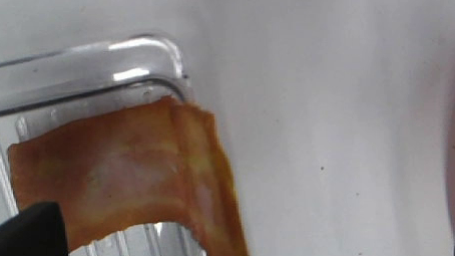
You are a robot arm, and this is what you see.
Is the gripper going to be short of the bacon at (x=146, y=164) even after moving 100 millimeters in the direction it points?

No

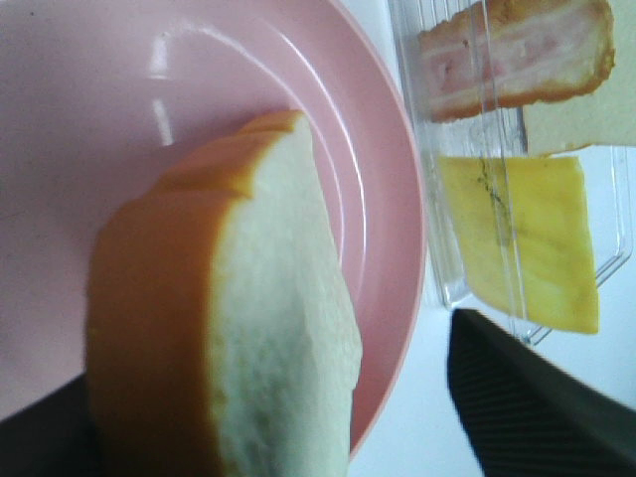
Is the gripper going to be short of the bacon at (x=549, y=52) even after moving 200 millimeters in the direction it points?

No

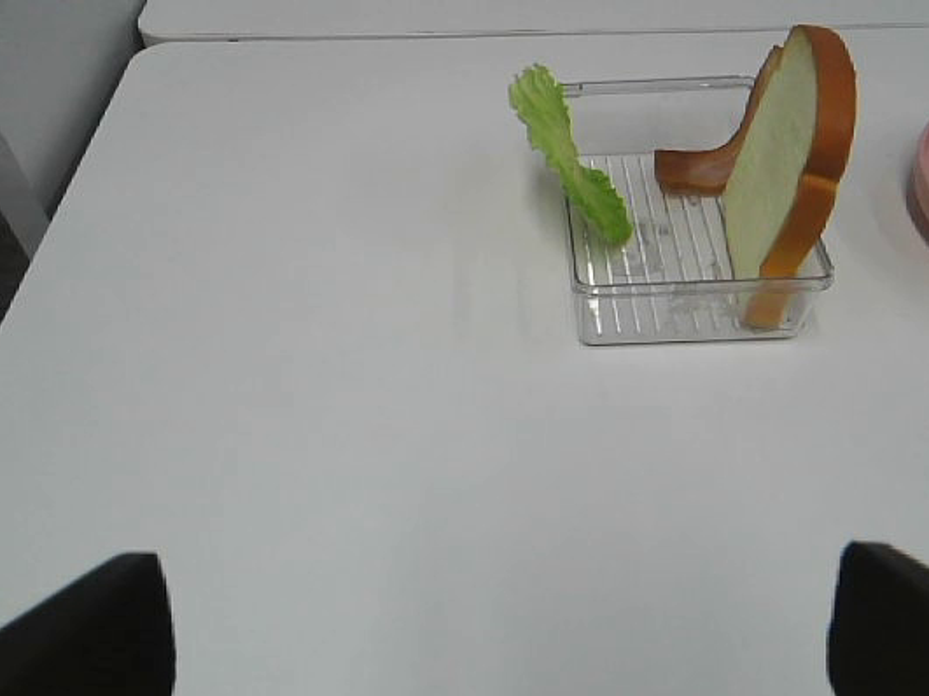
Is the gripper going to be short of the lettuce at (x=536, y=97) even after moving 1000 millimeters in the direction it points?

No

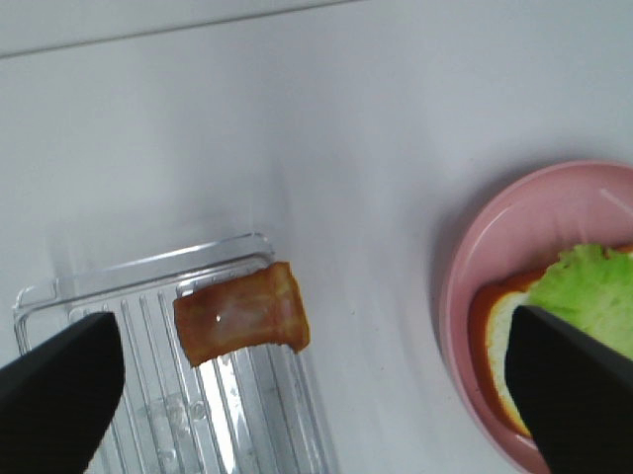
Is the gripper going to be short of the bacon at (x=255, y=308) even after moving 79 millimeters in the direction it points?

Yes

